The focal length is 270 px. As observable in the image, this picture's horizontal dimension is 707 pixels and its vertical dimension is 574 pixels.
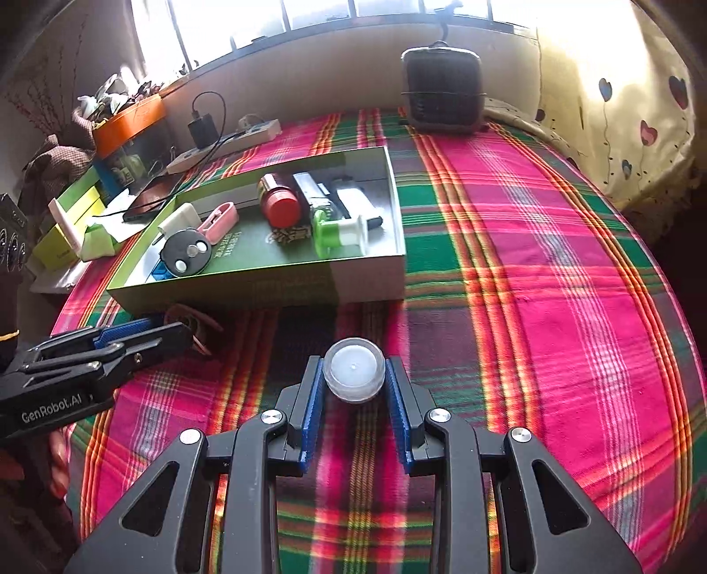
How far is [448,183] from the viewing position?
0.228m

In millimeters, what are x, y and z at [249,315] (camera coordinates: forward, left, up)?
(166, 65, -12)

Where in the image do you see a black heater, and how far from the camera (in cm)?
(444, 91), 27.3 cm

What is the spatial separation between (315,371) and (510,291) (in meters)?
0.122

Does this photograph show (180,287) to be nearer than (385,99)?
Yes

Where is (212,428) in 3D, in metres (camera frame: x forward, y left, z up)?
(0.122, 0.076, -0.072)

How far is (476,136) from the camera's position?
312mm

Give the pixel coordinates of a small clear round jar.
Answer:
[354, 375]

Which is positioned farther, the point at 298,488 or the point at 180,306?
the point at 180,306

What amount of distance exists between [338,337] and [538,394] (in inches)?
4.37

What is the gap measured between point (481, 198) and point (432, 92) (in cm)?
20.3

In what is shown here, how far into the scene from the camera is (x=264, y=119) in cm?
50.9

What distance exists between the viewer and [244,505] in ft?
0.143

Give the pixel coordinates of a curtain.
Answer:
(619, 111)

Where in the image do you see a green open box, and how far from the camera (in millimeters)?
[248, 287], 150 millimeters

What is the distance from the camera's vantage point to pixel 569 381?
10.3 cm

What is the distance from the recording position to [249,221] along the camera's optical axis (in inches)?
9.24

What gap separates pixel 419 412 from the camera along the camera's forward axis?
0.077m

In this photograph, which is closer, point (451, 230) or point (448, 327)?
point (448, 327)

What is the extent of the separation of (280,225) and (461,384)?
173 millimetres

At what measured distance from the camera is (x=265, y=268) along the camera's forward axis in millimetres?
137
